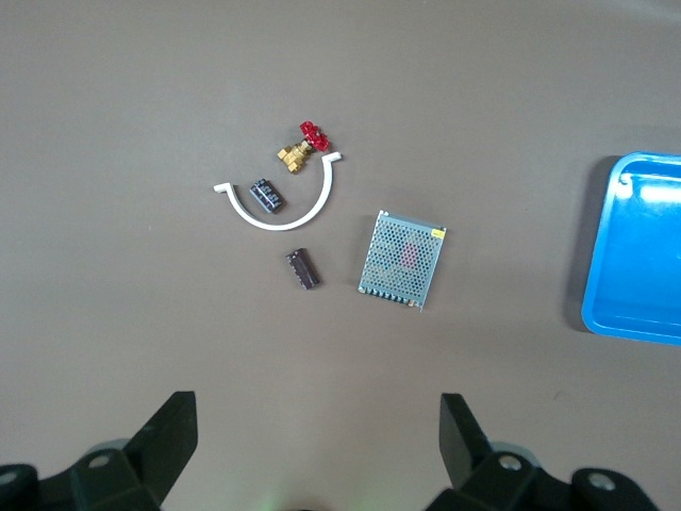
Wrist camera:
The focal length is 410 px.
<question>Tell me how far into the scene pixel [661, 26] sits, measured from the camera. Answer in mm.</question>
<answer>Around 571 mm.</answer>
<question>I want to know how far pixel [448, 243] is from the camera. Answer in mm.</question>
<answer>Maybe 633 mm.</answer>
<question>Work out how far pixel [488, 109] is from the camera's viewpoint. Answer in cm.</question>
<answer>Roughly 60.4 cm from the viewpoint.</answer>
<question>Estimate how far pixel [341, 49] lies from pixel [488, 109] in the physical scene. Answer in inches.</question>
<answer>About 9.3 in.</answer>
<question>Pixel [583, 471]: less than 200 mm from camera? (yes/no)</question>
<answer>Yes.</answer>
